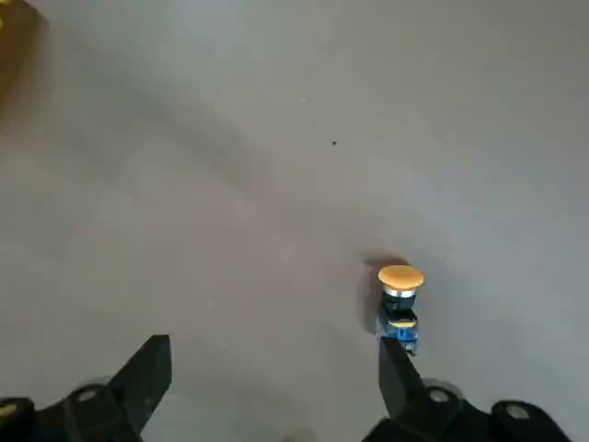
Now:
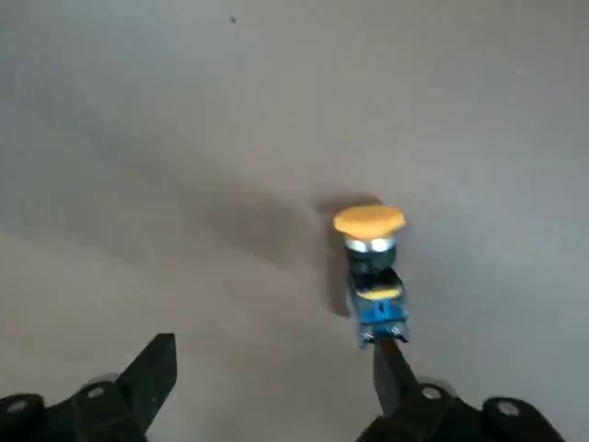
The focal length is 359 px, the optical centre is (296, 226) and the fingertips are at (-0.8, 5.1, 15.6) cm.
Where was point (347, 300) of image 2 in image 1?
[377, 324]
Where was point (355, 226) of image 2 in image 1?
[392, 280]
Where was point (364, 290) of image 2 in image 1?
[393, 321]
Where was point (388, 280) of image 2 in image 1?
[408, 316]
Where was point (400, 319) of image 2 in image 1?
[412, 340]
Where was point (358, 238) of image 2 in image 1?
[392, 288]
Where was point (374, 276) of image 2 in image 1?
[399, 312]
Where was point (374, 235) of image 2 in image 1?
[403, 287]
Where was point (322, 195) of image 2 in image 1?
[370, 255]
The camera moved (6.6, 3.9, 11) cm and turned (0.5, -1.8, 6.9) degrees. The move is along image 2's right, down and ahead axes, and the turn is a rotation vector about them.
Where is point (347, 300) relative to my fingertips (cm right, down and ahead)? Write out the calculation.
In image 1: (377, 324)
Lens distortion: small
Corrected for the turn = (377, 324) rotated by (-0.5, 1.8, -6.9) degrees = (401, 317)
Shift in x = 401 - 347 = 54 px
Pixels from centre = 401 - 296 = 105 px
Depth = (focal length * move right - pixels from centre * move ahead) / shift = (359 * 6.6 - 105 * 11) / 54 = (2369.4 - 1155) / 54 = 1214.4 / 54 = 22.5 cm
Right of the camera = (x - centre x) * depth / focal length = (347 - 296) * 22.5 / 359 = 3.2 cm
Down from the camera = (y - centre y) * depth / focal length = (300 - 226) * 22.5 / 359 = 4.6 cm
Offset = (right, down, depth) - fingertips = (3.2, 4.6, 22.5) - (-0.8, 5.1, 15.6) = (4.0, -0.5, 6.9) cm
Between the fingers? no
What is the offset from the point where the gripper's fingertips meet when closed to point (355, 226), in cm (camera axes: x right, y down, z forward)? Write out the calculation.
In image 1: (392, 280)
Lens distortion: small
Corrected for the turn = (392, 280) rotated by (-0.5, 1.8, -6.9) degrees = (410, 271)
Shift in x = 410 - 355 = 55 px
Pixels from centre = 410 - 296 = 114 px
Depth = (focal length * move right - pixels from centre * move ahead) / shift = (359 * 6.6 - 114 * 11) / 55 = (2369.4 - 1254) / 55 = 1115.4 / 55 = 20.3 cm
Right of the camera = (x - centre x) * depth / focal length = (355 - 296) * 20.3 / 359 = 3.3 cm
Down from the camera = (y - centre y) * depth / focal length = (226 - 226) * 20.3 / 359 = 0.0 cm
Offset = (right, down, depth) - fingertips = (3.3, 0.0, 20.3) - (-0.8, 5.1, 15.6) = (4.1, -5.1, 4.7) cm
Between the fingers? no
